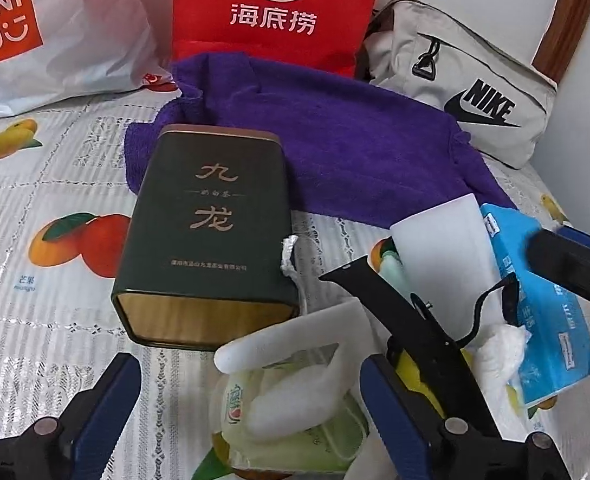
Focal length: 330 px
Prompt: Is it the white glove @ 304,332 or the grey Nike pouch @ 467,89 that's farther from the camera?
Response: The grey Nike pouch.

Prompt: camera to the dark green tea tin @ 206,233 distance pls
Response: About 14.1 cm from the camera.

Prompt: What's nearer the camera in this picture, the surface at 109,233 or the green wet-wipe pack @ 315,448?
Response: That would be the green wet-wipe pack @ 315,448.

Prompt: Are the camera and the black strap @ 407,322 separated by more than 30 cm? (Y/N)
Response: N.

